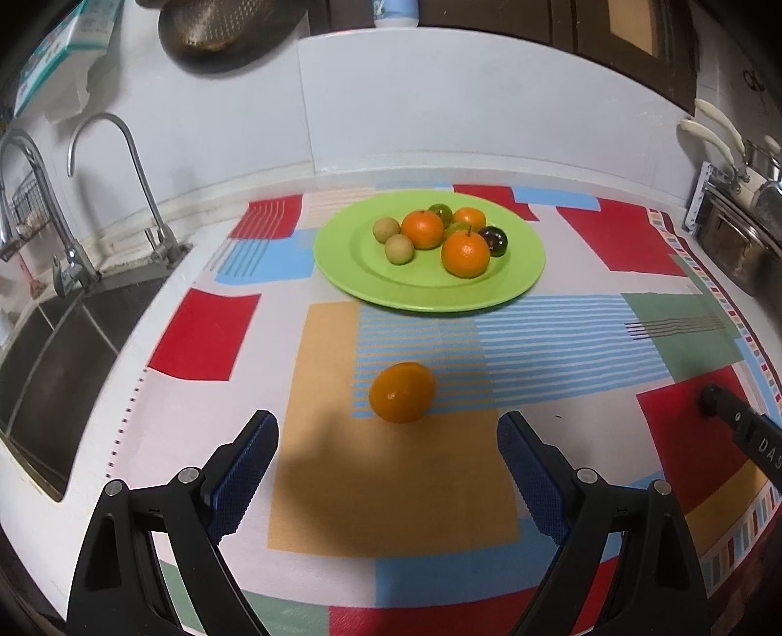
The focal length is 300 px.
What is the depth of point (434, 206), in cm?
29.0
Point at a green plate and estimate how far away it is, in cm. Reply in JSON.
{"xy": [348, 255], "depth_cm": 26.4}
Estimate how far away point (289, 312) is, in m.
0.234
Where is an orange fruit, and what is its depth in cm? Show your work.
Pixel: (403, 389)
Opposite edges: (369, 392), (434, 392)
Size in the image = 434 - 369 = 65 px
Real size ≈ 3.4 cm
Depth = focal length * real size / size in the image = 300 * 3.4 / 65 = 15.7 cm
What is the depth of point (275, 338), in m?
0.214
